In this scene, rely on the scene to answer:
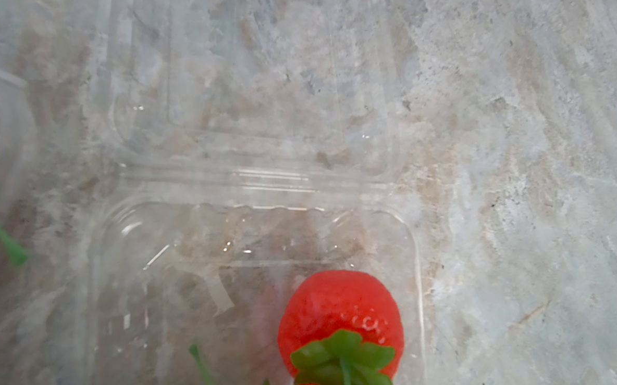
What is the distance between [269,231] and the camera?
135mm

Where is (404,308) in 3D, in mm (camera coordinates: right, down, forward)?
(42, 48, 149)

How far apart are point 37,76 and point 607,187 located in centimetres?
28.8

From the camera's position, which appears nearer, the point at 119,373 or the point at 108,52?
the point at 119,373

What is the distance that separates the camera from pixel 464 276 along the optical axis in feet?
0.535

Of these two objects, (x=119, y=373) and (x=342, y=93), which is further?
(x=342, y=93)

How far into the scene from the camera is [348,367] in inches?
3.53

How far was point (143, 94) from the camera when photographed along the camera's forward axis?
130mm

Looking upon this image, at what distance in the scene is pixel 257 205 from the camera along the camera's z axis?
0.136 metres

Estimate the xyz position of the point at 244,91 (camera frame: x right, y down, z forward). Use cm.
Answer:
(-2.6, -3.7, 14.4)

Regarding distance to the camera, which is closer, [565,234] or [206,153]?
[206,153]

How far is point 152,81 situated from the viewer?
0.433ft

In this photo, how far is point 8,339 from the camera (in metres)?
0.099

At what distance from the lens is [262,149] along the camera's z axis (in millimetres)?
141

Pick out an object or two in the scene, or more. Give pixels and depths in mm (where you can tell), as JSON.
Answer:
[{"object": "open clear punnet", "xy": [95, 300]}, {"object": "counter", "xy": [542, 182], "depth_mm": 194}]

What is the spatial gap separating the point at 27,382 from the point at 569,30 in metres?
0.316

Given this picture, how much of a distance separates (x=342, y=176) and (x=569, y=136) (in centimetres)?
15.1

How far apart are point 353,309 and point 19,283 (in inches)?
4.03
